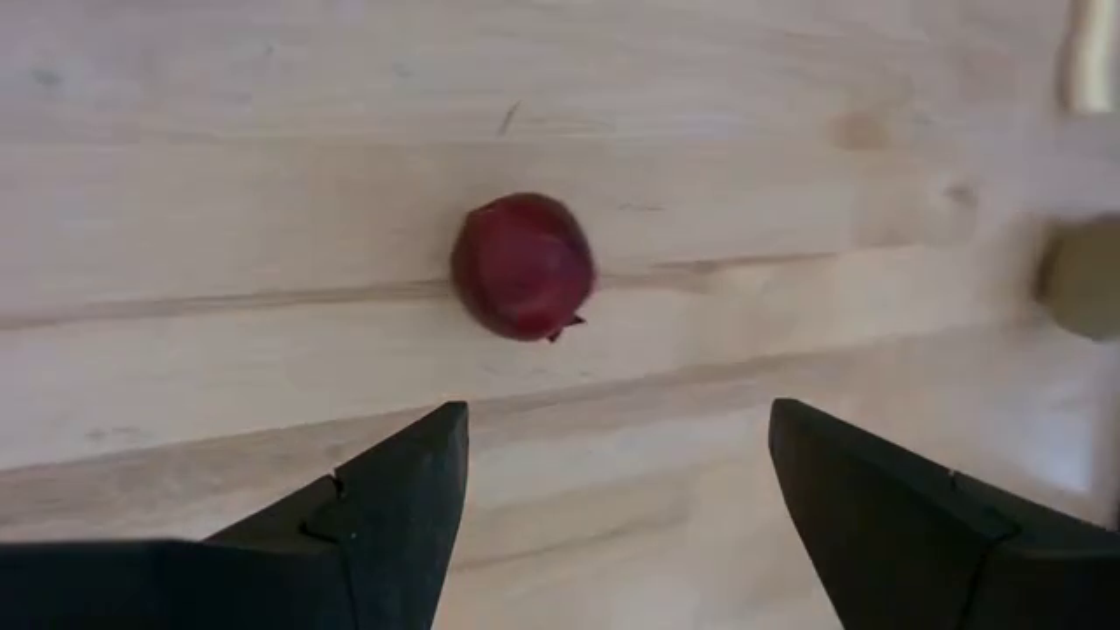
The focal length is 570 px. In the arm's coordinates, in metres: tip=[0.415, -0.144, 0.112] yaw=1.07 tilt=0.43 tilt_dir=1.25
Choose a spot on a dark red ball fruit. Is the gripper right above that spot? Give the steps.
Dark red ball fruit: at (522, 265)
Where the gripper would land: (495, 321)
Gap right in the image ≈ 0.009 m
Gap up in the image ≈ 0.017 m
Image right, in the arm's axes = (cos(yaw), sin(yaw)) = (cos(1.07), sin(1.07)) = (0.480, 0.877)
Image up, in the arm's axes = (-sin(yaw), cos(yaw)) = (-0.877, 0.480)
Move = gap right × image right + gap up × image up = 0.009 × (0.480, 0.877) + 0.017 × (-0.877, 0.480) = (-0.011, 0.016) m
Goal = tip + move = (0.415, -0.144) + (-0.011, 0.016) = (0.404, -0.128) m
Length of the move = √((-0.011)² + 0.016²) = 0.019 m
Lined up (within 0.02 m)? 0.019 < 0.02, so yes
